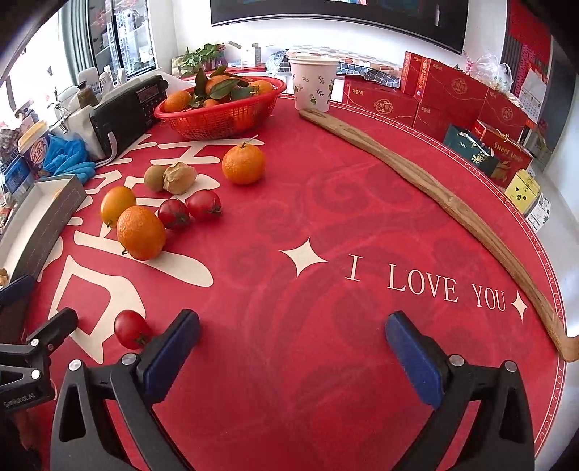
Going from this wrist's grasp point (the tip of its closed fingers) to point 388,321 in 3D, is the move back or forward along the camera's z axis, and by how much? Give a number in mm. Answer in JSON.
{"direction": "back", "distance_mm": 23}

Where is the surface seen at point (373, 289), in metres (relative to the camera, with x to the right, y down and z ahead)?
(0.049, 0.025, 0.125)

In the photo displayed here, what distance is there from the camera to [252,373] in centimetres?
9.8

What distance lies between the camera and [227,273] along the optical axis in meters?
0.132

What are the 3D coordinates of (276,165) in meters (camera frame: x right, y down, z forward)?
(-0.014, -0.076, 0.197)

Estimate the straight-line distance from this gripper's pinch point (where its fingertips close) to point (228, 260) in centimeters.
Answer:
5.0

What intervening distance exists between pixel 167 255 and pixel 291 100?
325 millimetres

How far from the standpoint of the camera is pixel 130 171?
0.209 meters

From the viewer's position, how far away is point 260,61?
4.106 ft

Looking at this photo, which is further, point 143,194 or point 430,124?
point 430,124

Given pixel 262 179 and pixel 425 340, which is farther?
pixel 262 179

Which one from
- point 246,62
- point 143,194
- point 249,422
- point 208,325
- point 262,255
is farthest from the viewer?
point 246,62

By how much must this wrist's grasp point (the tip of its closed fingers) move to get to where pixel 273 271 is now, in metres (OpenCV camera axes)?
(-0.012, -0.022, 0.004)

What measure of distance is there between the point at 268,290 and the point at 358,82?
1.414 meters

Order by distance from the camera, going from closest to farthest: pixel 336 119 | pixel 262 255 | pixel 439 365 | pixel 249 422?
pixel 439 365 < pixel 249 422 < pixel 262 255 < pixel 336 119

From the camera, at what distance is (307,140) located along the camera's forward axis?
228 mm

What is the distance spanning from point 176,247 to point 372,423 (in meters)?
0.163

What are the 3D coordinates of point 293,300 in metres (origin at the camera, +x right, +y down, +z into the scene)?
(0.001, 0.029, 0.122)

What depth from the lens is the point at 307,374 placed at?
98 mm

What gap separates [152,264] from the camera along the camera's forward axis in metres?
0.135

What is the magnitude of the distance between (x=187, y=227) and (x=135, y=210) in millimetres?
45

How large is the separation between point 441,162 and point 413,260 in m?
0.177

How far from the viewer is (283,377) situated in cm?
9.7

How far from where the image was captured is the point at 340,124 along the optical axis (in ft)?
0.787

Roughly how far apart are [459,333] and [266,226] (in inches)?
5.90

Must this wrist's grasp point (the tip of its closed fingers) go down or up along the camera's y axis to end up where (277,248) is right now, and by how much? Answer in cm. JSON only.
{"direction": "up", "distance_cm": 3.6}

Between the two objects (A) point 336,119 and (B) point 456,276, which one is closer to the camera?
(B) point 456,276
